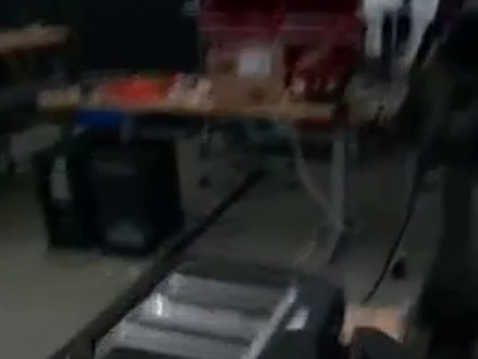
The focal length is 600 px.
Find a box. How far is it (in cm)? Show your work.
Position in the image: (246, 66)
Edge pixels: (207, 74), (284, 74)
Size in pixels = 284 - 207 = 77 px
True size ≈ 37.7 cm
Distance = focal length * true size / size in pixels = 600 * 37.7 / 77 = 293.8 cm
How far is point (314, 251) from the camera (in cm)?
317.6
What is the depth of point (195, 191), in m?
4.073
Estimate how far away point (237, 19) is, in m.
4.627
